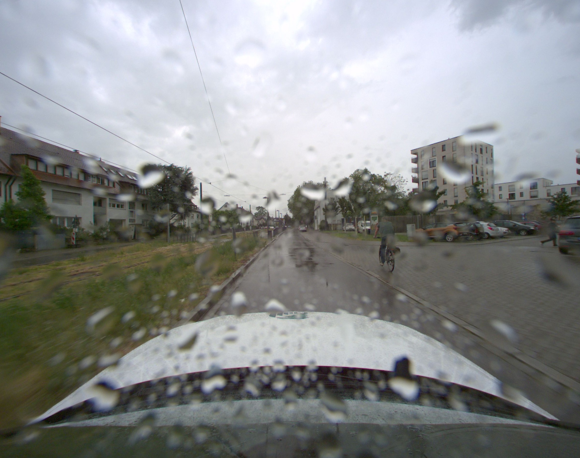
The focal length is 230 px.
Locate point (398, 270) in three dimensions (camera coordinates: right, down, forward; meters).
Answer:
(3.23, 1.23, 7.13)

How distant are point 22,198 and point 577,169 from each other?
108 m

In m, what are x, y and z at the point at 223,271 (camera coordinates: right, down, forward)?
(-2.01, 1.27, 7.08)

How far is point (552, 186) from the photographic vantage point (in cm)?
7685

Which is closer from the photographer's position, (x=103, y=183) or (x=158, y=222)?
(x=103, y=183)

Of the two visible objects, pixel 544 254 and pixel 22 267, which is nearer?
pixel 22 267

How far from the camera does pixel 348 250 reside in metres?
13.1

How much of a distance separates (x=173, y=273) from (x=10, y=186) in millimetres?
25493

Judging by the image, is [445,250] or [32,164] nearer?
[445,250]

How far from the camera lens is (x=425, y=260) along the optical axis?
903cm

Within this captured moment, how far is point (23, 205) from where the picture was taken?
63.3 ft

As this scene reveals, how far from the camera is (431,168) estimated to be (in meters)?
63.6

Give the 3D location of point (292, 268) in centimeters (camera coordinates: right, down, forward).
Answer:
(7, 133, 814)

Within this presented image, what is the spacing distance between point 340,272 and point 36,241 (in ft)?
78.4

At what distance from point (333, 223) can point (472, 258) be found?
1604 inches

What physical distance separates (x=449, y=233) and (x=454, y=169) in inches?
2056

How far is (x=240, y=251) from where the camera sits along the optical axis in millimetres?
10780

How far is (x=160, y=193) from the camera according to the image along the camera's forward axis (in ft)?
124

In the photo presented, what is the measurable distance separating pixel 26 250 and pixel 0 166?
8.95 meters

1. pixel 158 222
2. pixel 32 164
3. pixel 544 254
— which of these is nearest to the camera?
pixel 544 254

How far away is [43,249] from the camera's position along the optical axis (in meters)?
18.4

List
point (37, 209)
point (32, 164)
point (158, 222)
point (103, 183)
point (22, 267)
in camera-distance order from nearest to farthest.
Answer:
1. point (22, 267)
2. point (37, 209)
3. point (32, 164)
4. point (103, 183)
5. point (158, 222)

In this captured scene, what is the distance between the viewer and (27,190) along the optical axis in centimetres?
1835
